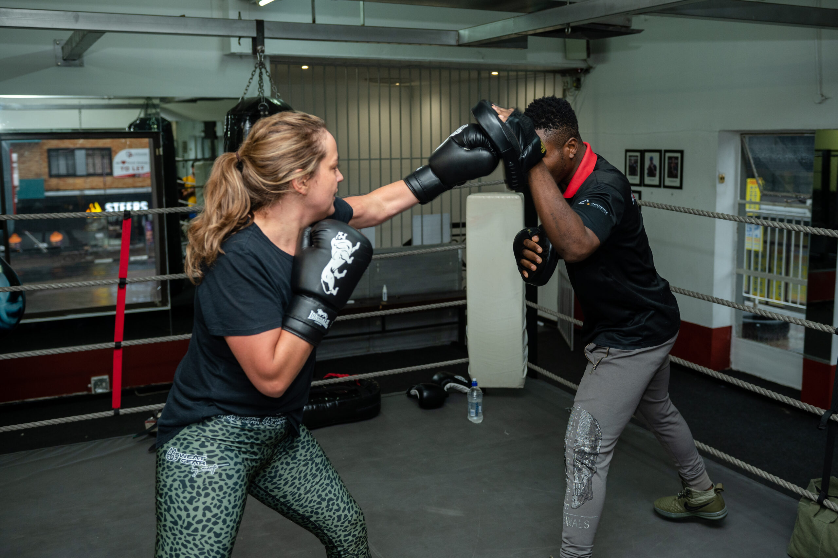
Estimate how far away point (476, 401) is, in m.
3.043
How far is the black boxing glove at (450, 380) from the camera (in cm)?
336.7
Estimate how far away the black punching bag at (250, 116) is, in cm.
337.7
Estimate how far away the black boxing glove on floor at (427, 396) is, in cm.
316.4
